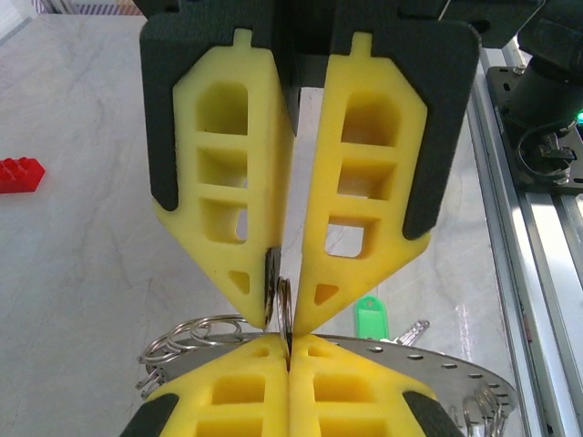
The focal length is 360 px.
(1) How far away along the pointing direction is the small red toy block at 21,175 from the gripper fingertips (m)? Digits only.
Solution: 0.278
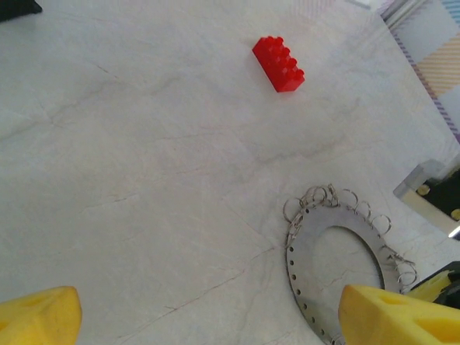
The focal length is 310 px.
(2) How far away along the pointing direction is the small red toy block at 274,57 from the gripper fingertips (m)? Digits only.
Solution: 0.303
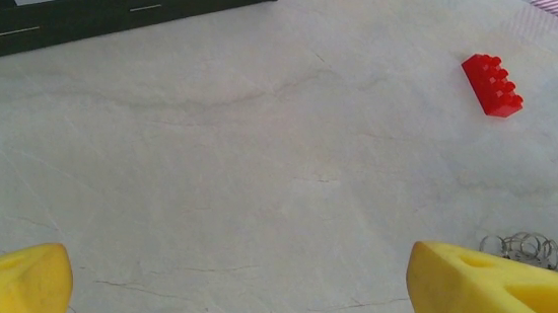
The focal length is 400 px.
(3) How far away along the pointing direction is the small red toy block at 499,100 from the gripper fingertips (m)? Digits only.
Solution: 0.284
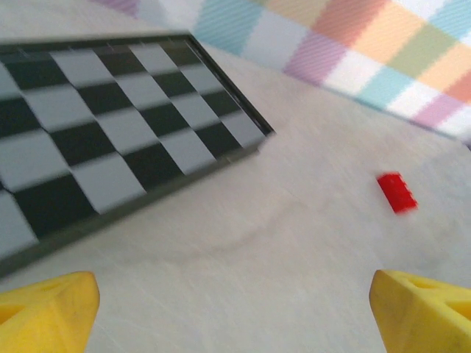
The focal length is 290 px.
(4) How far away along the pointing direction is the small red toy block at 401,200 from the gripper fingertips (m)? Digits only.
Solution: 0.304
